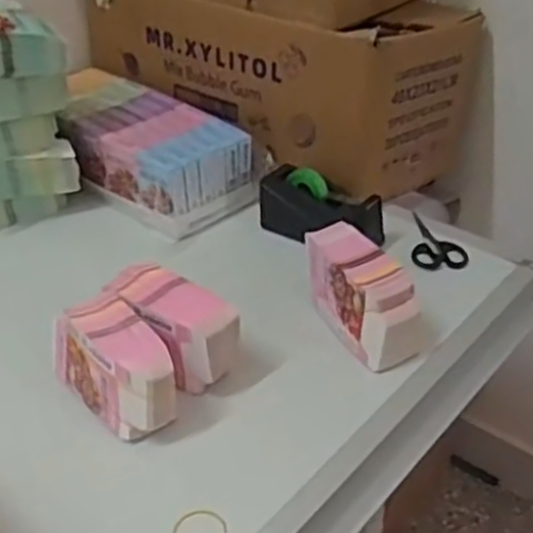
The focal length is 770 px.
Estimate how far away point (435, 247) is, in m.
0.943
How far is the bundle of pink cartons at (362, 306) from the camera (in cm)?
79.2
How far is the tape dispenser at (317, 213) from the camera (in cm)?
96.1
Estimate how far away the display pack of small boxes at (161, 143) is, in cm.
102.0
